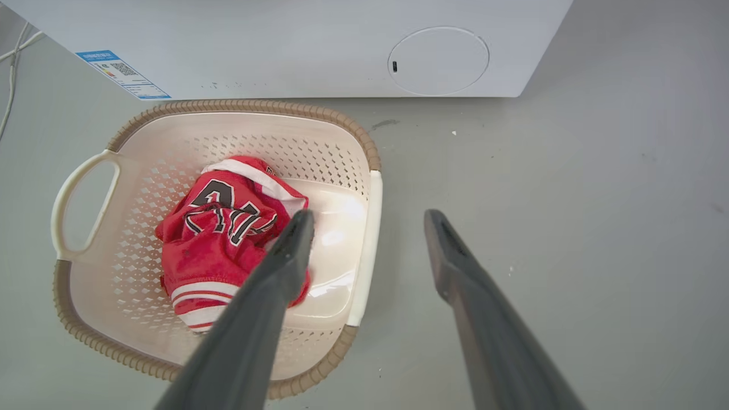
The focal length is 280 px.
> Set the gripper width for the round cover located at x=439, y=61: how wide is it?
~11.7 centimetres
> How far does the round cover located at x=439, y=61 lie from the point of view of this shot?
~33.6 centimetres
